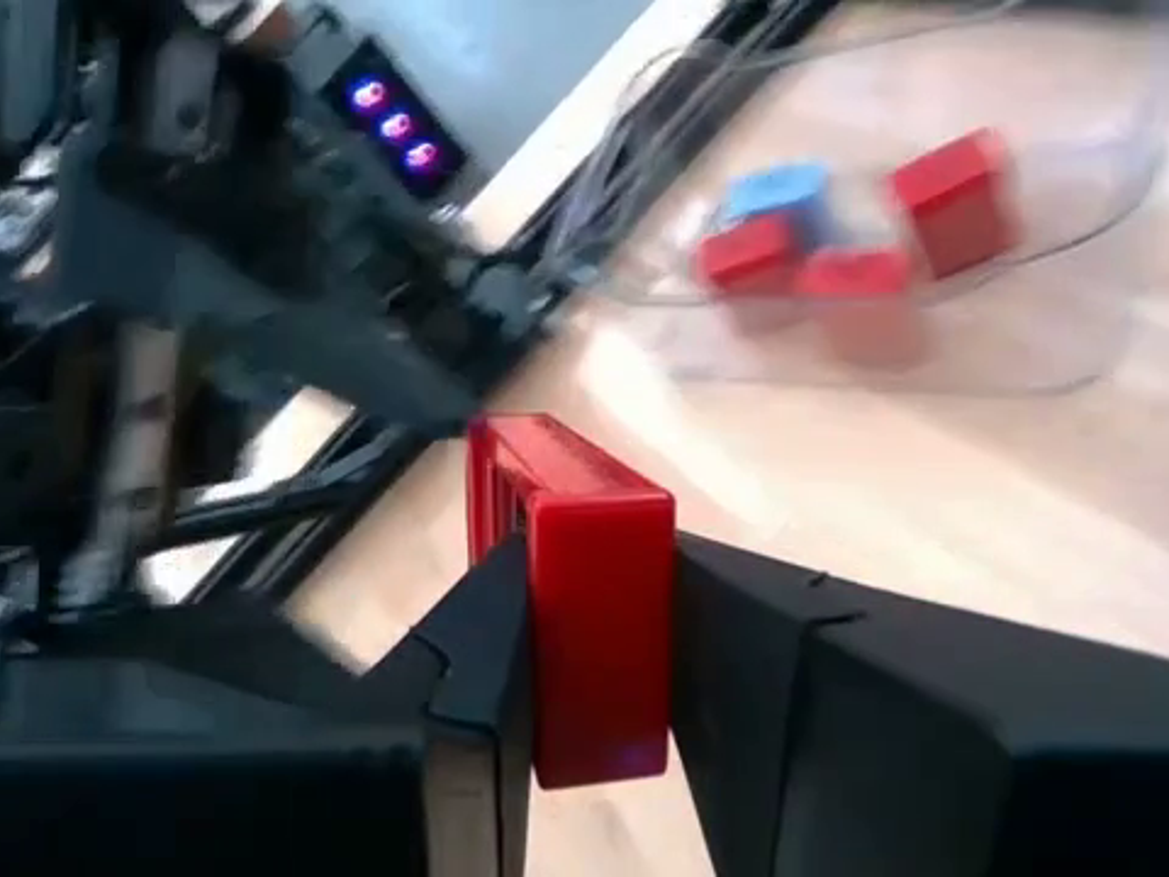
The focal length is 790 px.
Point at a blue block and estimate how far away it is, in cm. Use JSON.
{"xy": [782, 191], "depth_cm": 41.0}
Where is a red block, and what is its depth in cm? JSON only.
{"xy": [951, 183], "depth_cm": 35.3}
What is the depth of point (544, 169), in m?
0.668
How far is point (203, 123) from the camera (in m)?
0.163
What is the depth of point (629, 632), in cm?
8.6
